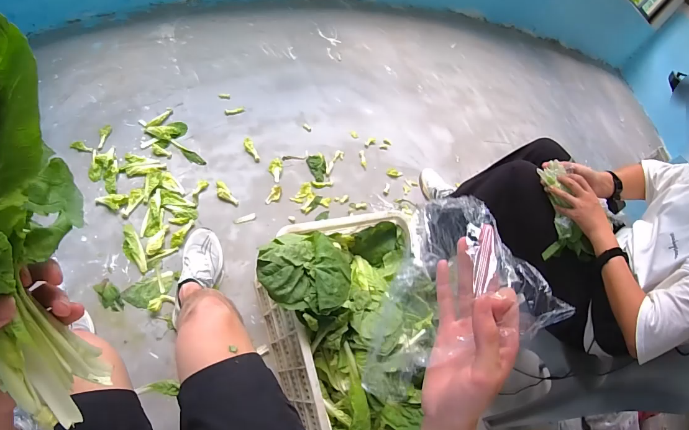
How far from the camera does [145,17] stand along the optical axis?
132.2 centimetres

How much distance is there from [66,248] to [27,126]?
936 mm

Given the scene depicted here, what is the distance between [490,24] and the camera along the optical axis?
247.9 cm

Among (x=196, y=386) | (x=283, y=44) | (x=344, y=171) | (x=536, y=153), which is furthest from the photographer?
(x=283, y=44)

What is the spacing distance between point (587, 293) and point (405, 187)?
30.58 inches

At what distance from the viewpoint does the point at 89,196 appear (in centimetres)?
95.0

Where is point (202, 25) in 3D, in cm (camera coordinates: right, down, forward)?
(-55.8, -83.4, 141.2)

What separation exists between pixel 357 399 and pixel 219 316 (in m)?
0.420

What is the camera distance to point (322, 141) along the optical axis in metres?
1.364

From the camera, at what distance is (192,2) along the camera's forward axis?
4.741 feet

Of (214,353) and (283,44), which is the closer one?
(214,353)

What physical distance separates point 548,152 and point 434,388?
0.949 meters

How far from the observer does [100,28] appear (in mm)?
1231

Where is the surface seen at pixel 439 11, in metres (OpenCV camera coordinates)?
(0.679, -1.331, 2.204)

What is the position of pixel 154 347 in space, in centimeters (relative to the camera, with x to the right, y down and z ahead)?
(-49.7, 34.9, 87.6)

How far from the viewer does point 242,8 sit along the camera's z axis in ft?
5.054

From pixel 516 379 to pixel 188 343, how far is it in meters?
1.070

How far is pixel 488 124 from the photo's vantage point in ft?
5.927

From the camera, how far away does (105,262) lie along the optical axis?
897 mm

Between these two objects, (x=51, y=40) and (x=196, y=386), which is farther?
(x=51, y=40)

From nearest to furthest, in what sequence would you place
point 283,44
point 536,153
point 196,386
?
point 196,386, point 536,153, point 283,44

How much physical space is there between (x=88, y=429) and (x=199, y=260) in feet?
2.036

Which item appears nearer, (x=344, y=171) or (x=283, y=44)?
(x=344, y=171)
